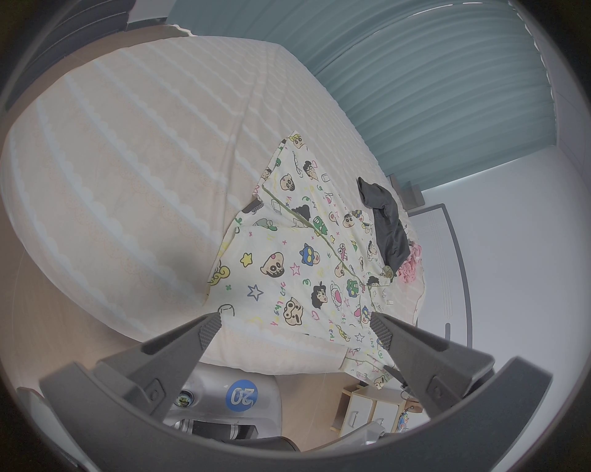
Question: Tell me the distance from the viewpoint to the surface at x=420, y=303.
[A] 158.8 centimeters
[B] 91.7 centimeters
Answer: B

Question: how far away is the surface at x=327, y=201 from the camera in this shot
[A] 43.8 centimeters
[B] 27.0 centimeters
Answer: A

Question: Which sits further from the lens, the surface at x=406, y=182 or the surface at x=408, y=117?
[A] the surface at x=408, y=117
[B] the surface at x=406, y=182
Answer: B

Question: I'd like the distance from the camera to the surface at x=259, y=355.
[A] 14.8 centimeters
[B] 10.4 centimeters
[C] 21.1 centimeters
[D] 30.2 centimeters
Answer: C

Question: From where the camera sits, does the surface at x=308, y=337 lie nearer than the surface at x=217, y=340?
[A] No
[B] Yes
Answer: A

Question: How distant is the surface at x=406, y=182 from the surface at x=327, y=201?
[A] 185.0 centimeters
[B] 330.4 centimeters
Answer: A

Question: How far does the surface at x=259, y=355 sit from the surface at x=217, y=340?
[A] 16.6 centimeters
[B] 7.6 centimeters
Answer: B

